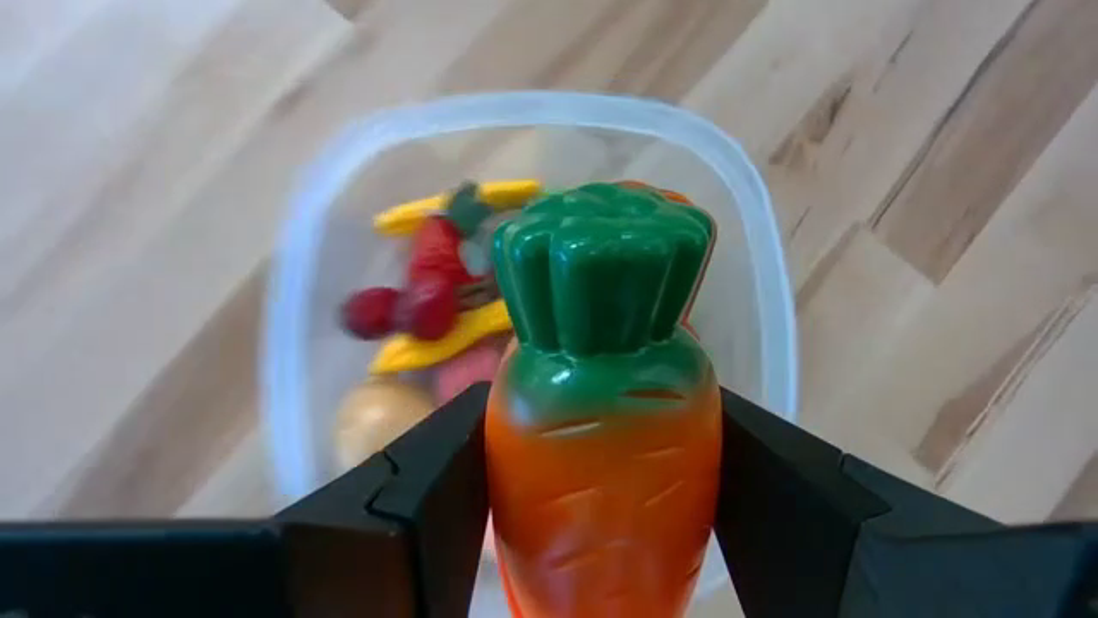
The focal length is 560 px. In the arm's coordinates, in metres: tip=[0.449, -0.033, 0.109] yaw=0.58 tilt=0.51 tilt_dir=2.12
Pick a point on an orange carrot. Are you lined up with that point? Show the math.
Orange carrot: at (599, 436)
Spot straight below the gripper: (604, 411)
Error right in the picture ≈ -0.004 m
Error up in the picture ≈ -0.003 m
Picture right, in the arm's axes = (cos(yaw), sin(yaw)) = (cos(0.58), sin(0.58)) = (0.836, 0.548)
Picture up, in the arm's axes = (-sin(yaw), cos(yaw)) = (-0.548, 0.836)
Move = error right · picture right + error up · picture up = -0.004 · (0.836, 0.548) + (-0.003) · (-0.548, 0.836) = (-0.002, -0.005) m
New position = tip + move = (0.449, -0.033) + (-0.002, -0.005) = (0.447, -0.038) m
Length of the move = √((-0.002)² + (-0.005)²) = 0.005 m
Lined up (within 0.02 m)? 0.005 < 0.02, so yes
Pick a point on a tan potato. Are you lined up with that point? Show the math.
Tan potato: at (371, 418)
Spot straight below the gripper: (604, 411)
Error right in the picture ≈ -0.069 m
Error up in the picture ≈ -0.004 m
Picture right, in the arm's axes = (cos(yaw), sin(yaw)) = (cos(0.58), sin(0.58)) = (0.836, 0.548)
Picture up, in the arm's axes = (-sin(yaw), cos(yaw)) = (-0.548, 0.836)
Move = error right · picture right + error up · picture up = -0.069 · (0.836, 0.548) + (-0.004) · (-0.548, 0.836) = (-0.055, -0.041) m
New position = tip + move = (0.449, -0.033) + (-0.055, -0.041) = (0.394, -0.074) m
Length of the move = √((-0.055)² + (-0.041)²) = 0.069 m
Lined up (within 0.02 m)? 0.069 ≥ 0.02, so no
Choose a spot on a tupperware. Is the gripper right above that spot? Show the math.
Tupperware: at (754, 294)
Spot straight below the gripper: (604, 411)
Error right in the picture ≈ 0.073 m
Error up in the picture ≈ 0.044 m
Picture right, in the arm's axes = (cos(yaw), sin(yaw)) = (cos(0.58), sin(0.58)) = (0.836, 0.548)
Picture up, in the arm's axes = (-sin(yaw), cos(yaw)) = (-0.548, 0.836)
Move = error right · picture right + error up · picture up = 0.073 · (0.836, 0.548) + 0.044 · (-0.548, 0.836) = (0.037, 0.077) m
New position = tip + move = (0.449, -0.033) + (0.037, 0.077) = (0.486, 0.044) m
Length of the move = √(0.037² + 0.077²) = 0.085 m
Lined up (within 0.02 m)? 0.085 ≥ 0.02, so no
